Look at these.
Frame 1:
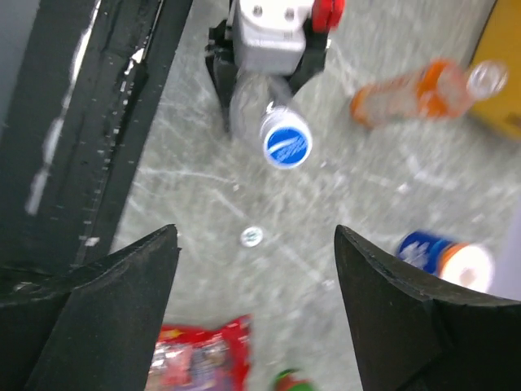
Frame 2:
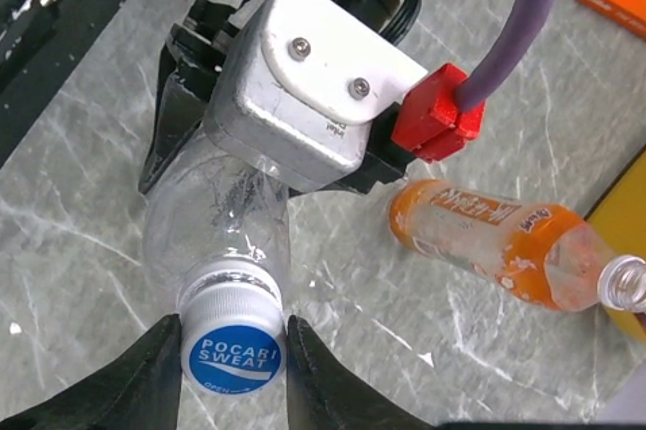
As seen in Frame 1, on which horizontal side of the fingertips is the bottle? right
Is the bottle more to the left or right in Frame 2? right
